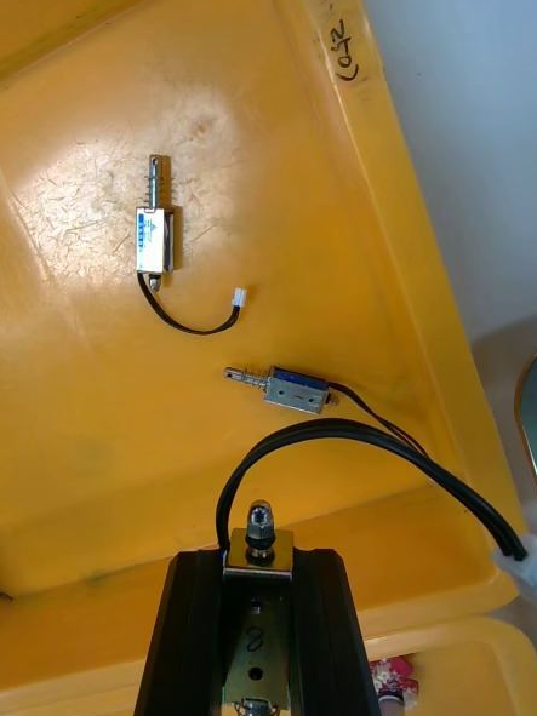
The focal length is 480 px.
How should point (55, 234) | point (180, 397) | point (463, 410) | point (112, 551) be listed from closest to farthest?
point (463, 410) → point (55, 234) → point (180, 397) → point (112, 551)

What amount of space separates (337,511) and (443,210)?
0.17 metres

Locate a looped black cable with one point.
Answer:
[343,434]

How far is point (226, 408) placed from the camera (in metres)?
0.26

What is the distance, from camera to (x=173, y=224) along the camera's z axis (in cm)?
22.6

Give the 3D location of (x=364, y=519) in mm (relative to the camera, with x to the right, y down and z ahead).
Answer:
(52, 88, 264)

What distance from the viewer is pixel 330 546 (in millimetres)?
257

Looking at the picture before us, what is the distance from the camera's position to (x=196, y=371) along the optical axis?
252 mm

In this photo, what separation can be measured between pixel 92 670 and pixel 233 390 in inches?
6.30

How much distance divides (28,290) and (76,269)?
30 millimetres

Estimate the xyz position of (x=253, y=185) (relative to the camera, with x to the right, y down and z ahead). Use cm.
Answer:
(-0.7, -7.9, 21.7)

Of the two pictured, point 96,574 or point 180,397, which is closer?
point 180,397

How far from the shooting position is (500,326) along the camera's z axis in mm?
232

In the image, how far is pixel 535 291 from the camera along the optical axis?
224 mm

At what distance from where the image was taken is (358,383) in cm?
24.6

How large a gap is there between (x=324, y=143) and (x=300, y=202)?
0.03 meters

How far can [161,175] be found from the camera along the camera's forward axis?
0.21m

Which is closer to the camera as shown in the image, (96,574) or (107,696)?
(107,696)
